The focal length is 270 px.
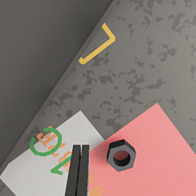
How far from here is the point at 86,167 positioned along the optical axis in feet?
0.496

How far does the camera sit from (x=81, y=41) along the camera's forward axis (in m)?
0.182

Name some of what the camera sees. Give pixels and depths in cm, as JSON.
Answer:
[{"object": "tray", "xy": [8, 25], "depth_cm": 17.9}, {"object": "nut", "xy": [124, 162], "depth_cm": 20.3}]

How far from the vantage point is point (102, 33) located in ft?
0.604

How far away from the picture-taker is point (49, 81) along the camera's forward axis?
0.189m

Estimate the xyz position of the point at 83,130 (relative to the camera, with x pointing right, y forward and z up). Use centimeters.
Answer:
(-1.1, 20.2, -2.4)

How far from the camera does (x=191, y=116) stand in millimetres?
200

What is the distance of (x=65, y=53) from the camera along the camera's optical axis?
0.604 ft

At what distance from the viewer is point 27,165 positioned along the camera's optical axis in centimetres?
20.9

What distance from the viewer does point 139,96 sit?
0.196 meters
